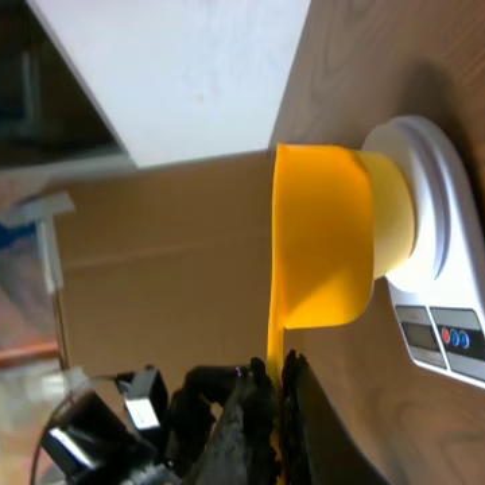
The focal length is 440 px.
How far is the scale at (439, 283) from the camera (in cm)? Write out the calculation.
Real size ≈ 21.3 cm
Edges: (396, 119), (469, 383)
Size in pixels = √((469 - 396)² + (383 - 119)²) = 274 px
Distance from the camera = focal length × real size / size in pixels = 440 × 21.3 / 274 = 34.2 cm
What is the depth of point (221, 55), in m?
0.699
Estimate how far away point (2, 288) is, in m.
1.081
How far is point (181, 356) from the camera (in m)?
1.095
